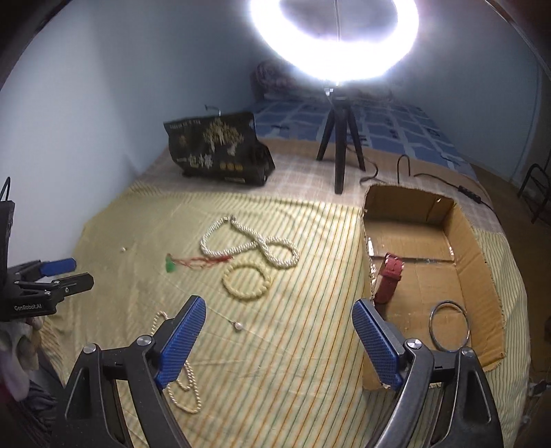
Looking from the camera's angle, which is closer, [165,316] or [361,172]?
[165,316]

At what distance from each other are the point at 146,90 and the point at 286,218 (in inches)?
22.91

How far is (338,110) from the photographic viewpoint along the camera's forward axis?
0.312m

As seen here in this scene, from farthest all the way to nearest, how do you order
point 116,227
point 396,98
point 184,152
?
point 396,98, point 184,152, point 116,227

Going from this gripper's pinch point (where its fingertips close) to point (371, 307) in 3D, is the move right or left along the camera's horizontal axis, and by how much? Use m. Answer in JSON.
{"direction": "right", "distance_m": 0.046}

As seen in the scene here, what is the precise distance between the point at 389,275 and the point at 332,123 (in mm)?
316

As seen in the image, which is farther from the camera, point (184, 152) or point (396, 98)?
point (396, 98)

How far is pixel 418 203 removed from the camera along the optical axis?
0.276m

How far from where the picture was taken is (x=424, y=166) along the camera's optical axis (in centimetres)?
42.9

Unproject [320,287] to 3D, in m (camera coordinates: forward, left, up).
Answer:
(0.251, -0.052, -0.058)

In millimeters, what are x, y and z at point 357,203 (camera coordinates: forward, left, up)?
(349, -139, 63)

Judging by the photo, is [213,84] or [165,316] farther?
[213,84]

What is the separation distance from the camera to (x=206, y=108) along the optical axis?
69.5 cm

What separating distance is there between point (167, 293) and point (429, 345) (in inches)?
13.58

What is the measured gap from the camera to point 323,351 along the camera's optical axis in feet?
0.656

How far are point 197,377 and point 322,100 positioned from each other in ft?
3.874

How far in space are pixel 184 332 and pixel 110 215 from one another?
0.483m

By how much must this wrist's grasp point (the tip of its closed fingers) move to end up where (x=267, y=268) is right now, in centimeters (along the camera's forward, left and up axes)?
(14.8, 1.4, -0.2)

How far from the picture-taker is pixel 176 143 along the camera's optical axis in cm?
40.6

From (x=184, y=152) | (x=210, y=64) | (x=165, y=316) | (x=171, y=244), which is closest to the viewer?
(x=165, y=316)

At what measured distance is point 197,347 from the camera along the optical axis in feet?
0.698

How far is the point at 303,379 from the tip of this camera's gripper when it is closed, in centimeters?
12.2

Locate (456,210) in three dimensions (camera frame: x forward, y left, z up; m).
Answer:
(0.241, -0.281, 0.046)

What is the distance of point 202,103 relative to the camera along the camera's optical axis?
0.666 meters

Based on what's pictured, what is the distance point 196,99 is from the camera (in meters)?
0.629

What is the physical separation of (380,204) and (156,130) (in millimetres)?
652

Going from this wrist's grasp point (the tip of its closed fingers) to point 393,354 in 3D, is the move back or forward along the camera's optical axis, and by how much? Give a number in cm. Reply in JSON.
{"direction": "back", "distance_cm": 6.6}
